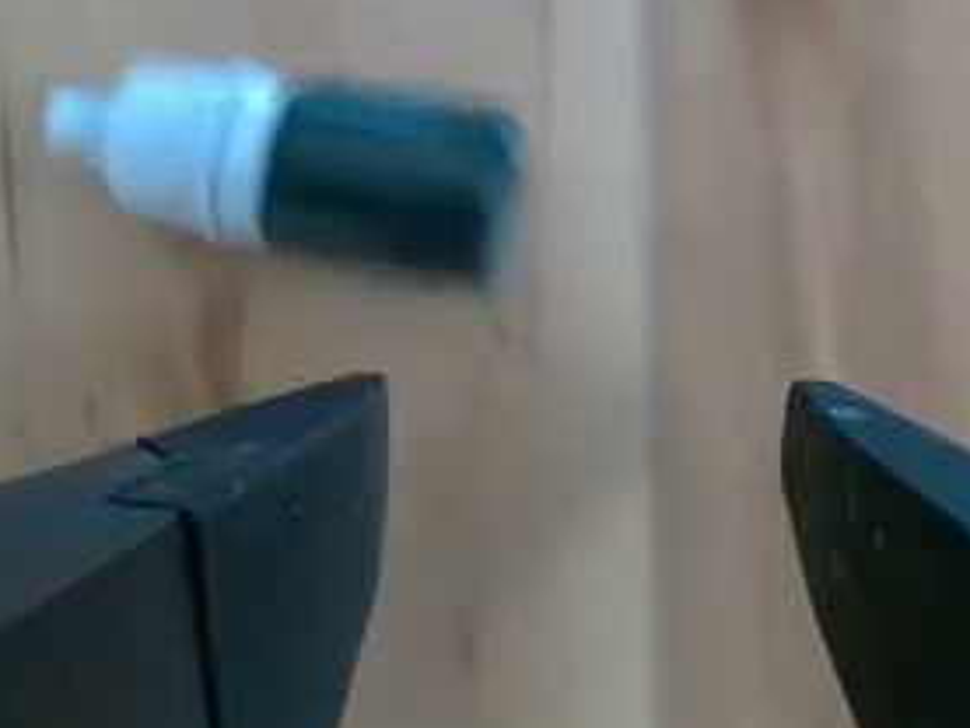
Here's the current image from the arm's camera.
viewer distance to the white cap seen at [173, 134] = 0.119 meters
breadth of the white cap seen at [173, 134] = 0.017 meters
